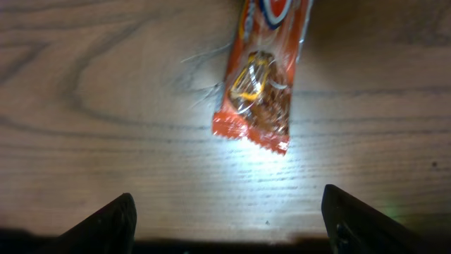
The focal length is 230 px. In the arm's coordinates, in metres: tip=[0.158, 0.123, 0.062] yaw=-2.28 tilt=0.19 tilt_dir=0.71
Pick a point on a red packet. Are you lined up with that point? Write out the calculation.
Red packet: at (251, 117)
Going straight down, the gripper lands at: (241, 143)
Error right in the image ~ 0.006 m
Error up in the image ~ 0.021 m
Image right, in the arm's axes = (cos(yaw), sin(yaw)) = (cos(-2.28), sin(-2.28)) = (-0.651, -0.759)
Image up, in the arm's axes = (-sin(yaw), cos(yaw)) = (0.759, -0.651)
Move = error right * image right + error up * image up = 0.006 * (-0.651, -0.759) + 0.021 * (0.759, -0.651) = (0.012, -0.018) m
New position = tip + move = (0.158, 0.123) + (0.012, -0.018) = (0.170, 0.105) m
Length of the move = sqrt(0.012**2 + (-0.018)**2) = 0.022 m
Lined up (within 0.02 m)? 0.022 >= 0.02, so no
